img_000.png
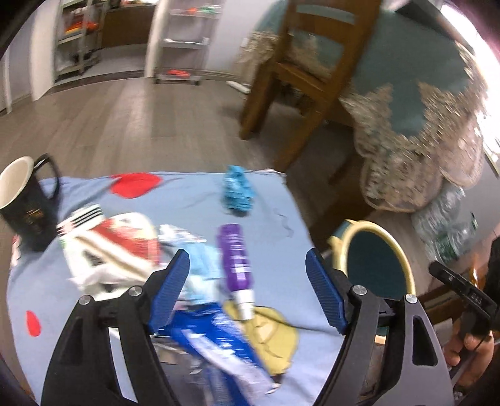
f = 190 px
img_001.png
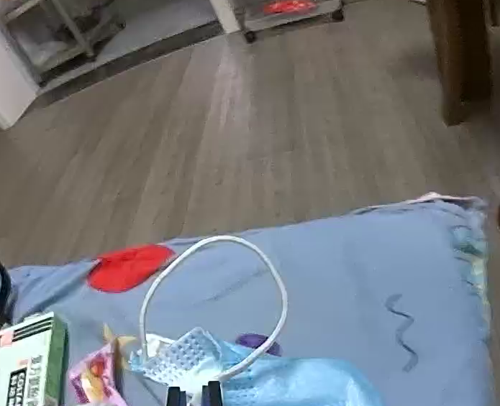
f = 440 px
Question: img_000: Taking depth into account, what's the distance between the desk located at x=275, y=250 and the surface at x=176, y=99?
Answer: 109.3 cm.

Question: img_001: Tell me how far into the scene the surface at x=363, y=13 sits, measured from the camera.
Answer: 137.3 cm.

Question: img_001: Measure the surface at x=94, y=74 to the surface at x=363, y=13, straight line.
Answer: 120.5 cm.

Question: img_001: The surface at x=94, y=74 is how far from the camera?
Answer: 190.5 cm.

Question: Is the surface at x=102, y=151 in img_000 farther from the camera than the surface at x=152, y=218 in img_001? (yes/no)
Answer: No.

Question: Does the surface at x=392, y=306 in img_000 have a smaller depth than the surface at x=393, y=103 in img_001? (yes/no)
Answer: Yes.

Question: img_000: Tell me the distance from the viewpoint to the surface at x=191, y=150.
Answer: 72.3 cm.

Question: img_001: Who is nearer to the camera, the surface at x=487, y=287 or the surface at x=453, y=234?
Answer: The surface at x=453, y=234.

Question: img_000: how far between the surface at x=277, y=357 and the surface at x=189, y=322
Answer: 12.8 cm.

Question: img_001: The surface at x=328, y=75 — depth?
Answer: 109.7 cm.

